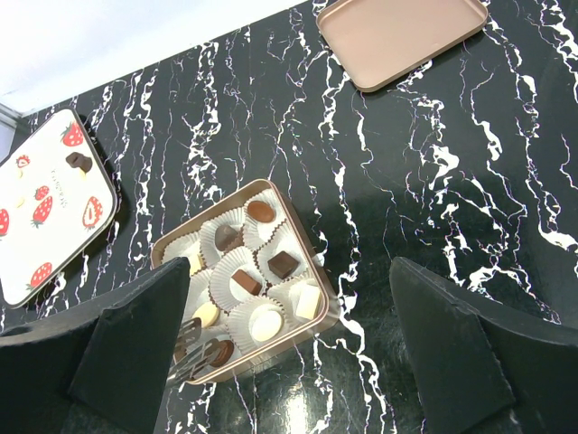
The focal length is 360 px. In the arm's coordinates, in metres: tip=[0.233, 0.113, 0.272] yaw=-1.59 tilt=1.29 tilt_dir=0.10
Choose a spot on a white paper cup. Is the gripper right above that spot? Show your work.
White paper cup: pixel (233, 217)
Going straight down, the gripper lands at: (386, 327)
Offset right in the image ~ -0.175 m
Offset up in the image ~ 0.145 m
Image right, in the arm's axes = (cos(yaw), sin(yaw)) = (cos(-1.59), sin(-1.59)) = (-0.019, -1.000)
Image up, in the arm's axes = (-sin(yaw), cos(yaw)) = (1.000, -0.019)
Move = offset right * image right + offset up * image up = -0.175 * (-0.019, -1.000) + 0.145 * (1.000, -0.019) = (0.148, 0.172) m
Target = tip + move = (0.233, 0.113) + (0.148, 0.172) = (0.381, 0.285) m
Distance to move = sqrt(0.148**2 + 0.172**2) = 0.227 m
Lined up (within 0.02 m)? 0.227 >= 0.02, so no
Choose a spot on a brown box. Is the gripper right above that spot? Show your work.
Brown box: pixel (328, 316)
Going straight down, the gripper lands at: (386, 327)
Offset right in the image ~ -0.048 m
Offset up in the image ~ 0.010 m
Image right, in the arm's axes = (cos(yaw), sin(yaw)) = (cos(-1.59), sin(-1.59)) = (-0.019, -1.000)
Image up, in the arm's axes = (-sin(yaw), cos(yaw)) = (1.000, -0.019)
Move = offset right * image right + offset up * image up = -0.048 * (-0.019, -1.000) + 0.010 * (1.000, -0.019) = (0.011, 0.048) m
Target = tip + move = (0.233, 0.113) + (0.011, 0.048) = (0.244, 0.161) m
Distance to move = sqrt(0.011**2 + 0.048**2) = 0.049 m
Lined up (within 0.02 m)? 0.049 >= 0.02, so no
